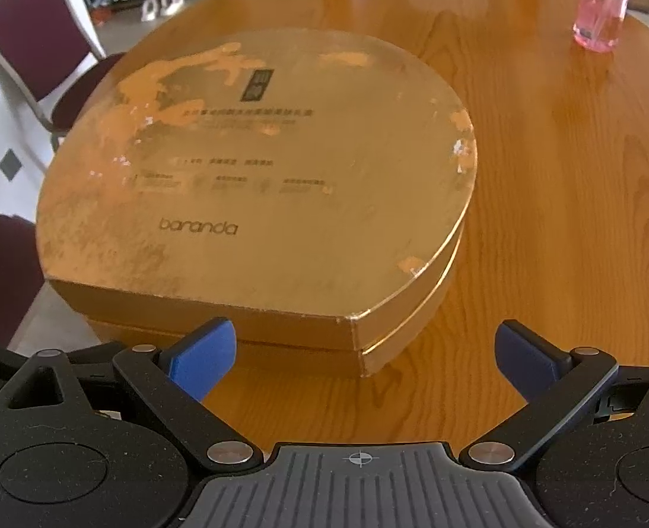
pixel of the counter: <594, 182>
